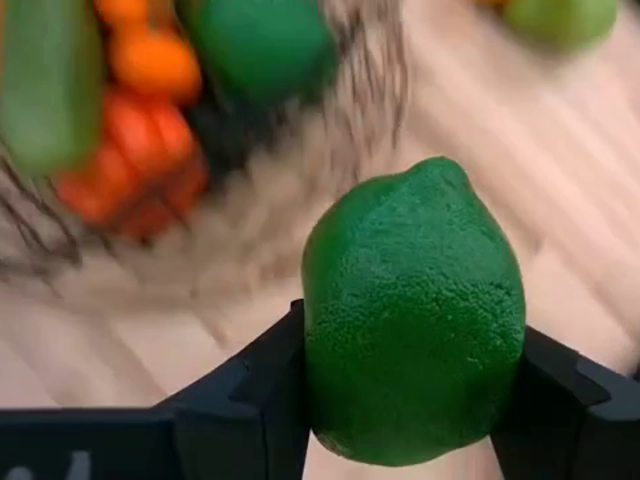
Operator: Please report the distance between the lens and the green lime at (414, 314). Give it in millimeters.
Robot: Approximately 71 mm.
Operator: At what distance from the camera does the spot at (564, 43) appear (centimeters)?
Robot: Close to 34.7 cm.
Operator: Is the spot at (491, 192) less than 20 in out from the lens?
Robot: yes
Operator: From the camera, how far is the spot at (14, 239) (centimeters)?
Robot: The camera is 28.1 cm from the spot at (14, 239).
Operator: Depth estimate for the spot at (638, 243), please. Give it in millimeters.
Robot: The camera is 328 mm from the spot at (638, 243).
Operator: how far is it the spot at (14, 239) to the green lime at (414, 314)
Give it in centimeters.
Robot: They're about 29.1 cm apart.
